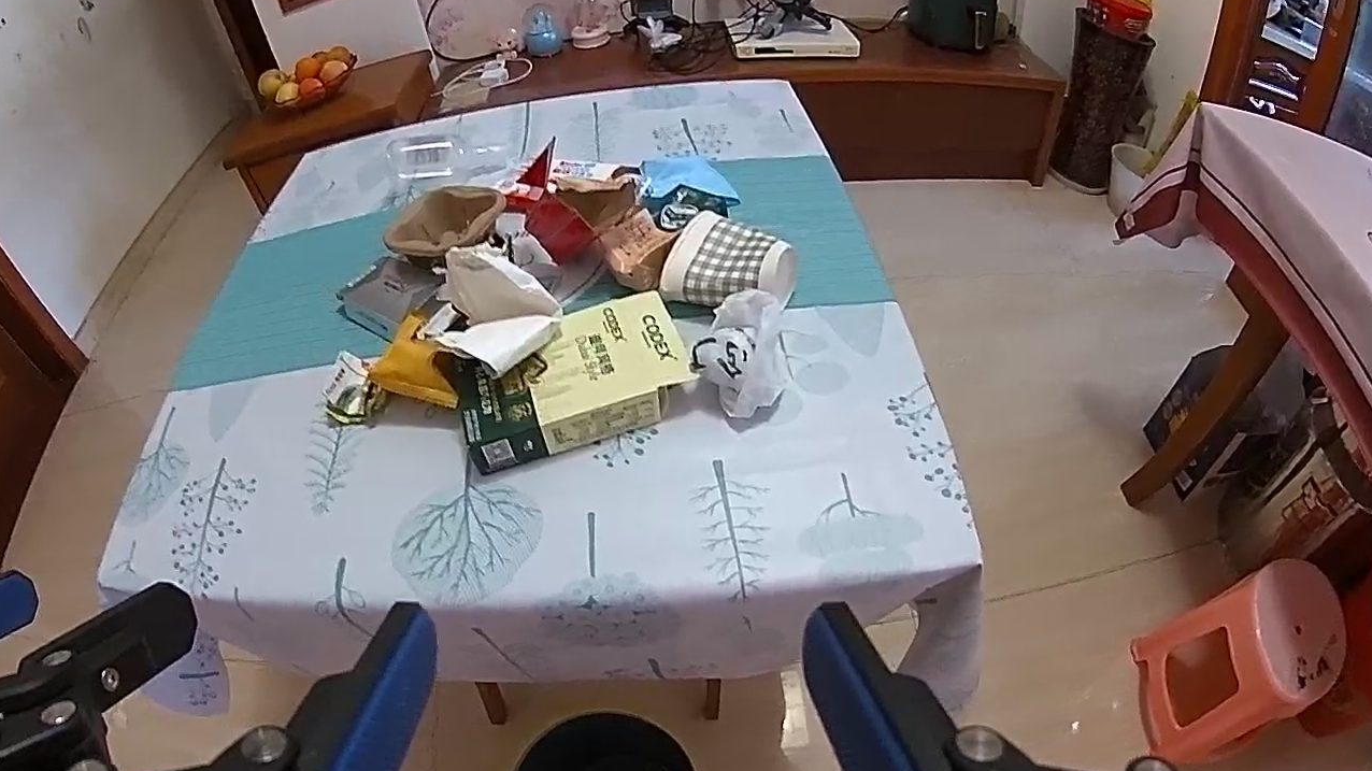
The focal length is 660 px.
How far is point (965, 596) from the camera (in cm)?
35.6
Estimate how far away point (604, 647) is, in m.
0.413
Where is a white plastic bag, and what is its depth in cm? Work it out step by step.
Position in the image: (739, 355)
Endpoints: (735, 293), (741, 418)
Span in the image = √((741 − 735)² + (418 − 293)²) = 125 px
Physical span ≈ 7.8 cm
Distance = focal length × physical span ÷ span in the image = 660 × 7.8 ÷ 125 = 41.2 cm
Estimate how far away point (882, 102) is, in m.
1.414
